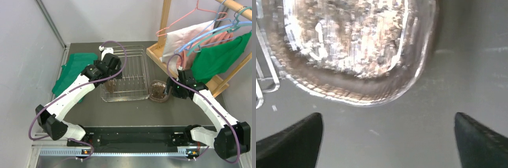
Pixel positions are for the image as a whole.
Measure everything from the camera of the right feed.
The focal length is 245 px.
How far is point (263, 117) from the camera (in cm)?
32.0
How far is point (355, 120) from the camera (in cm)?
27.7
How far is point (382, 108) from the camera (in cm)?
26.0
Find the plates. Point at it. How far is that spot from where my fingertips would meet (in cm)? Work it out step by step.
Where the fingertips would meet: at (388, 117), depth: about 14.9 cm
Plates: at (344, 13), depth: about 20.3 cm
Forward = object depth - fingertip depth = 20.3 - 14.9 = 5.4 cm
Right of the fingertips: about -3.8 cm
Down from the fingertips: about -7.9 cm
Distance = sqrt(forward^2 + right^2 + down^2) = sqrt(5.4^2 + (-3.8)^2 + (-7.9)^2) = 10.3 cm
